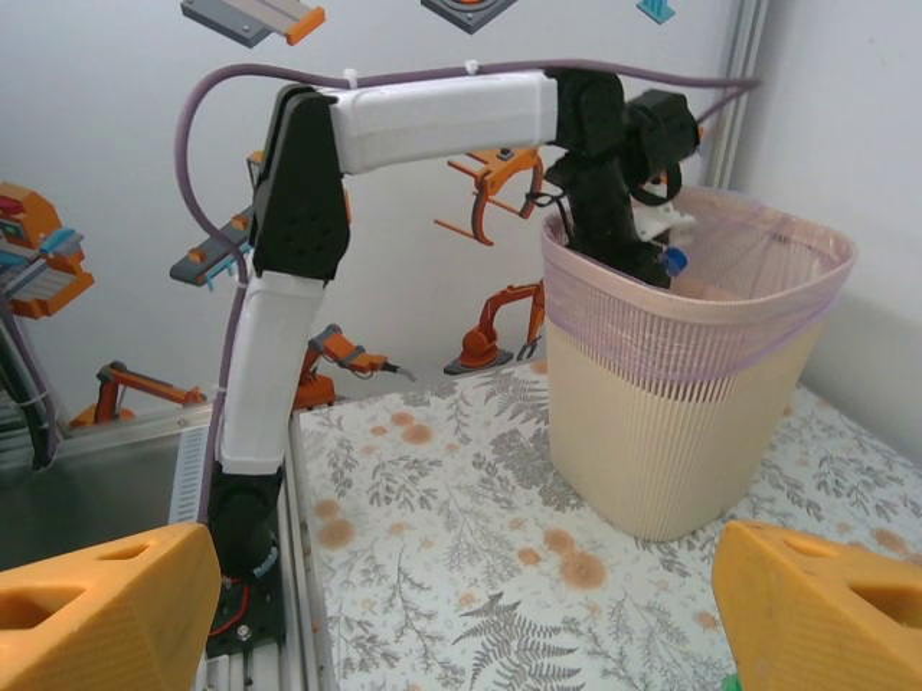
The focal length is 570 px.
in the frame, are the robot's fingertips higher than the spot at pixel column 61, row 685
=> yes
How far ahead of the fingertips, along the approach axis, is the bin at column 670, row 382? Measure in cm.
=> roughly 34.6 cm
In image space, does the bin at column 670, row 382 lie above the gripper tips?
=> yes
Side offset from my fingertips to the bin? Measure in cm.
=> right by 17.5 cm
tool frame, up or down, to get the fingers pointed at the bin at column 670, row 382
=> down
